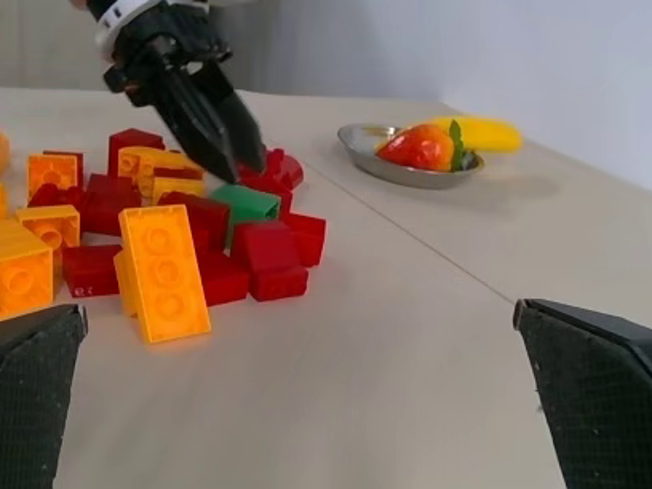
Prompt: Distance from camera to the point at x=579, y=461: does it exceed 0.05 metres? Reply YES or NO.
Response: YES

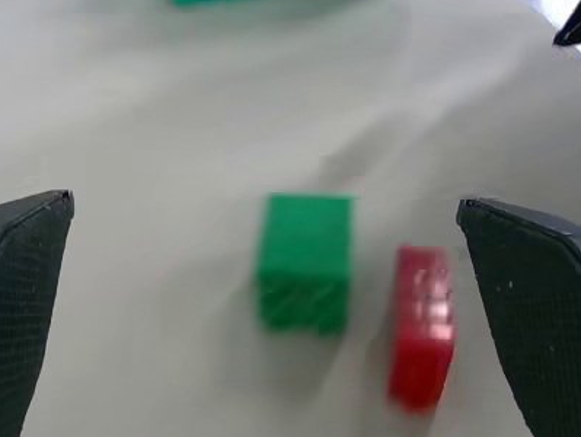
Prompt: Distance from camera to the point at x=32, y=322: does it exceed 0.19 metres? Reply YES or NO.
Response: NO

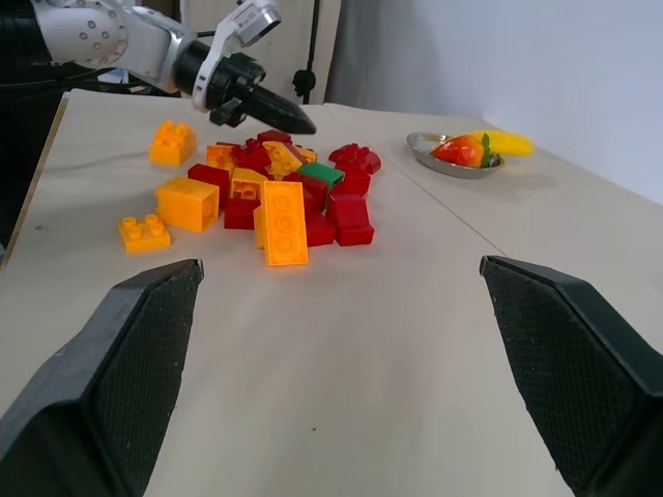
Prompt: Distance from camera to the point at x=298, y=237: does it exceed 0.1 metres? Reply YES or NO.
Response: YES

